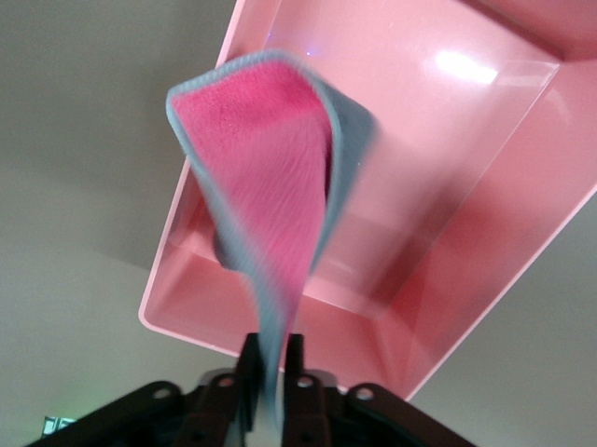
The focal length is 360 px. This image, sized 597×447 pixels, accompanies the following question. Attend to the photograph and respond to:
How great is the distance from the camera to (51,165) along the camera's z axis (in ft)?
1.050

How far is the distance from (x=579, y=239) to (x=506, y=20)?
0.747 feet

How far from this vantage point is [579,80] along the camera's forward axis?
266mm

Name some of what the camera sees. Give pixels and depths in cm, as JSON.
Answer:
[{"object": "cloth", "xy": [261, 214], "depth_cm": 17.4}, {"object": "bin", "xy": [485, 234], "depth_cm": 29.7}]

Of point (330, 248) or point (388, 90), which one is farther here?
point (330, 248)

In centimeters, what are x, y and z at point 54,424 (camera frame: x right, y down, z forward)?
(-33.8, 27.4, 49.1)

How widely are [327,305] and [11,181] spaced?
327 mm

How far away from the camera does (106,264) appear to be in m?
0.369

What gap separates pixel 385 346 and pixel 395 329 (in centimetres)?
2.2

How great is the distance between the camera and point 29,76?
0.938 ft

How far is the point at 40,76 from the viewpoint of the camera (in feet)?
0.938

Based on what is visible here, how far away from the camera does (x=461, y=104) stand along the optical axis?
0.297m

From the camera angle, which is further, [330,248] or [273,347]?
[330,248]

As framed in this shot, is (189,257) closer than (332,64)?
No

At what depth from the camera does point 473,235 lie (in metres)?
0.310

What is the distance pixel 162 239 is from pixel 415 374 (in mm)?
239

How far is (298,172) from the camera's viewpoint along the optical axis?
0.588ft

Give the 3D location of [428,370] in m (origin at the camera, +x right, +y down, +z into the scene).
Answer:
(0.107, 0.122, 0.301)
